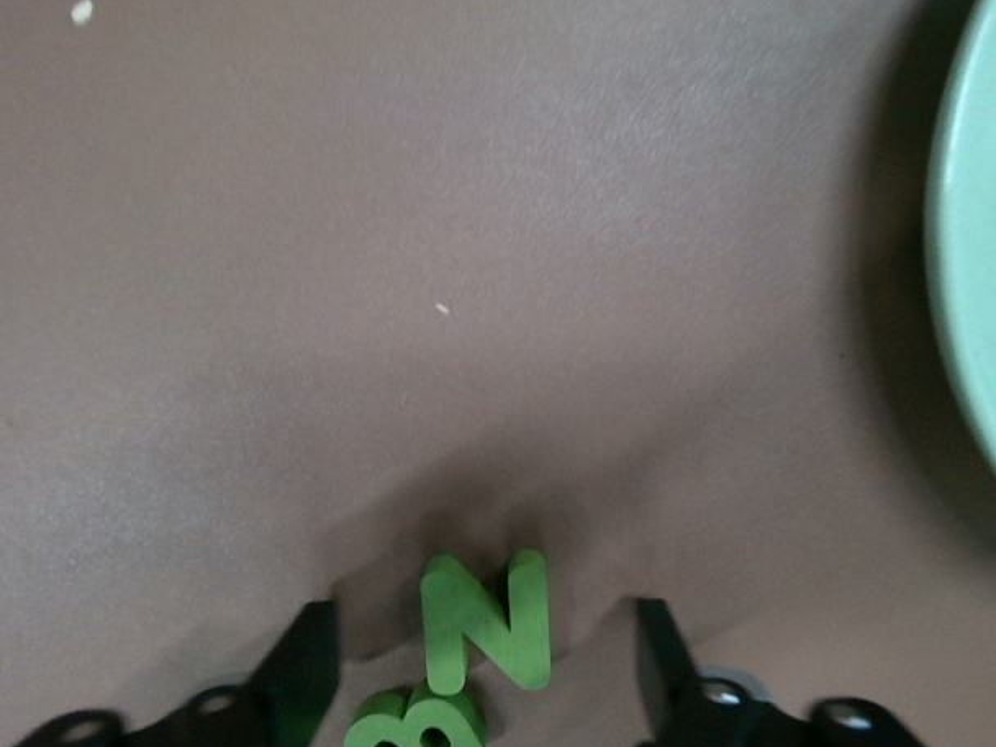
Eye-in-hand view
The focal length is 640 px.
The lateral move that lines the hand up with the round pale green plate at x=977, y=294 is 10.2cm to the right.
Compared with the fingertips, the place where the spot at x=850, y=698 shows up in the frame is lower.
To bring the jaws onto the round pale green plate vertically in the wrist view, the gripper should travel 8.3cm up.
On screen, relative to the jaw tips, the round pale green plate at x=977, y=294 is higher.
